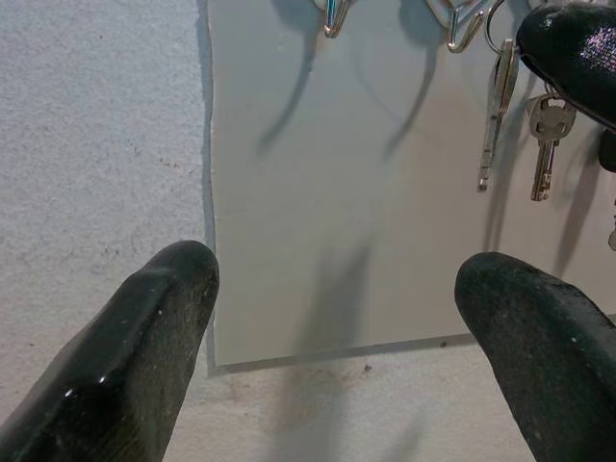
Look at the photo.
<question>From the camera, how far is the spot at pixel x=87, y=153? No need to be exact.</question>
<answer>Looks like 16 cm.</answer>
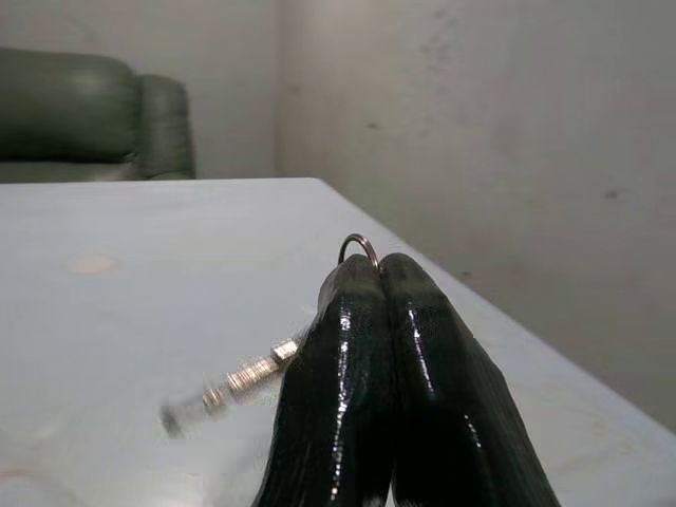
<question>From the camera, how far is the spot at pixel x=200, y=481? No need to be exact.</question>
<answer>Looks like 21 cm.</answer>
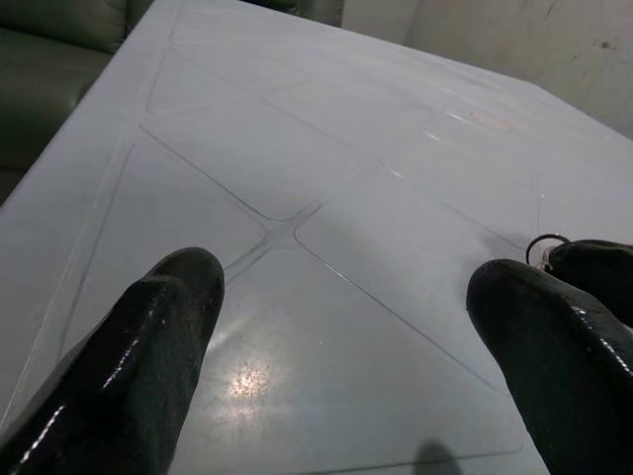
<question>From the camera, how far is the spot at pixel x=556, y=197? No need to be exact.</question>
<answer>Looks like 30 cm.</answer>
